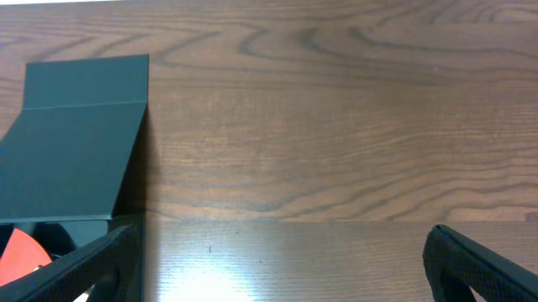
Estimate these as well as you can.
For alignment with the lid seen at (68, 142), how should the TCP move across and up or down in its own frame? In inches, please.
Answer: To line the gripper up with the lid seen at (68, 142) in its own frame, it should move 11.0 inches to the left and 3.0 inches down.
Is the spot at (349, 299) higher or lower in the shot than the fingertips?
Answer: In the shot, the spot at (349, 299) appears lower than the fingertips.
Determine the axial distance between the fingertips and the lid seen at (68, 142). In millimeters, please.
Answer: To be level with the lid seen at (68, 142), the gripper must still advance 275 millimeters.
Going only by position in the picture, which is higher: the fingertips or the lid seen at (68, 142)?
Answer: In the picture, the lid seen at (68, 142) appears higher than the fingertips.
